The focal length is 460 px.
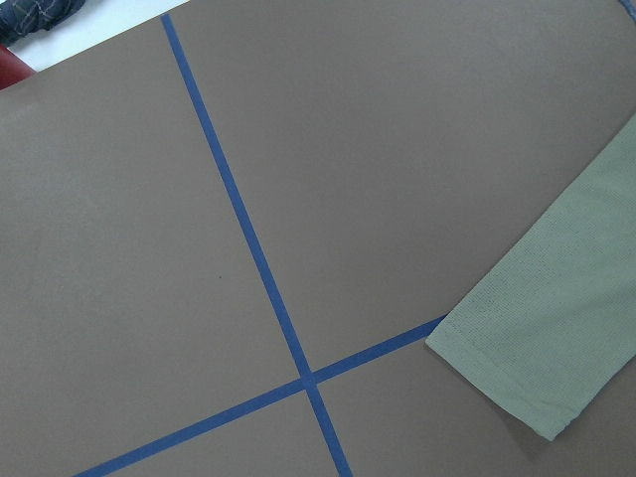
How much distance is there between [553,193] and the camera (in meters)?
0.395

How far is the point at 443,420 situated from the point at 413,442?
0.029 m

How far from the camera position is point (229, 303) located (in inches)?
16.12

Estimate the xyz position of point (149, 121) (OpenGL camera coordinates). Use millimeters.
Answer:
(-167, 118, -457)

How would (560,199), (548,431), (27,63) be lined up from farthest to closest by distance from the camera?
(27,63) → (560,199) → (548,431)

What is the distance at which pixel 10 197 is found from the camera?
18.09 inches

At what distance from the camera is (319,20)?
1.499 feet

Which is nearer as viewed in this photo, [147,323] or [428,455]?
[428,455]

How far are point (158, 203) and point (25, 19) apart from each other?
37.4 cm

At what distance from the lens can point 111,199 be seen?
17.52 inches

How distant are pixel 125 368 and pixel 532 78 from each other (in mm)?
448

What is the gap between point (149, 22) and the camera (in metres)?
0.482

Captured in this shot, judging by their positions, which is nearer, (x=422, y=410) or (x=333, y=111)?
(x=422, y=410)

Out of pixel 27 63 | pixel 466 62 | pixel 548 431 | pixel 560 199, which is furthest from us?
pixel 27 63

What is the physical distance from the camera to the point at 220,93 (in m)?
0.454

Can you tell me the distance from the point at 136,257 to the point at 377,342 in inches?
9.15

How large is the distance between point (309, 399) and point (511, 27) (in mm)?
384

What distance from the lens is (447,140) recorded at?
41.5cm

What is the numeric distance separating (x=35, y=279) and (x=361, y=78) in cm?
36.4

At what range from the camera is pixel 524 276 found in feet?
1.253

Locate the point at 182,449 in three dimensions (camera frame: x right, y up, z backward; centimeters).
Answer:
(-11.5, -17.6, -38.9)

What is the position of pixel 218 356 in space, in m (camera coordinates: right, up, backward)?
(-0.087, -0.100, -0.401)

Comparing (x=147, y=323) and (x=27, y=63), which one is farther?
(x=27, y=63)
